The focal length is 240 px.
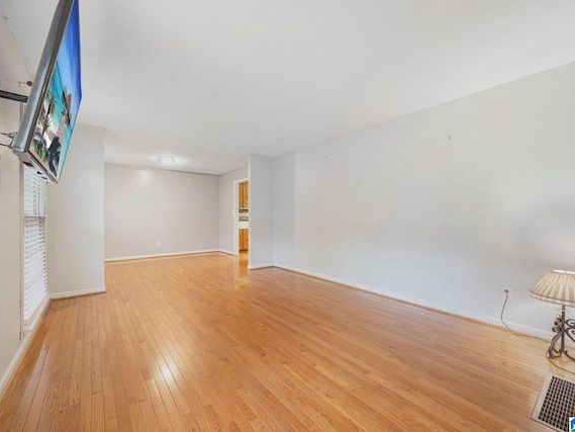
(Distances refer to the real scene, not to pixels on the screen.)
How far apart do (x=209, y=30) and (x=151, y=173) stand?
5970 millimetres

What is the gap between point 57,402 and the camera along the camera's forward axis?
1.53 m

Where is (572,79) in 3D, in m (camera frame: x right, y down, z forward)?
(2.62, -1.26, 2.28)

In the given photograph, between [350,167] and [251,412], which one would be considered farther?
[350,167]

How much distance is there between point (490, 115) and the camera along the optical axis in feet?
8.95

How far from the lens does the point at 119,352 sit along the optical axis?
2087mm

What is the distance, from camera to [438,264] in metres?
3.13

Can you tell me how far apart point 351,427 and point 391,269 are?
2.56 meters

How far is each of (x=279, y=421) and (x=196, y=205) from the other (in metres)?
7.02

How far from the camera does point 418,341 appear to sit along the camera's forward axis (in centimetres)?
235

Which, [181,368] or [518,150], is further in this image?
[518,150]

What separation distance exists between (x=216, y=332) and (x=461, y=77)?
360cm

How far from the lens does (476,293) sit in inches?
111

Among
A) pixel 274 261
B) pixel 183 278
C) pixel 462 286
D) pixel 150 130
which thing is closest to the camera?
pixel 462 286

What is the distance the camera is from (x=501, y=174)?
8.73 feet

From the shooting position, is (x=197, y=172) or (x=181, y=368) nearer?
(x=181, y=368)

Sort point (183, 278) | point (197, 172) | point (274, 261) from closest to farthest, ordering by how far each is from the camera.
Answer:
point (183, 278)
point (274, 261)
point (197, 172)

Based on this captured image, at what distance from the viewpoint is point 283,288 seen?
4.01 m

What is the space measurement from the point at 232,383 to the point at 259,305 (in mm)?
1544

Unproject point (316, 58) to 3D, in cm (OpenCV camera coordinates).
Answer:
(26, -141, 217)

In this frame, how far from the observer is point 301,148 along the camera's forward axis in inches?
201

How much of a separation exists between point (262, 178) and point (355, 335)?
4.00m

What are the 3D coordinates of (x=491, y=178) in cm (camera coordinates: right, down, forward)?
(225, -41, 272)
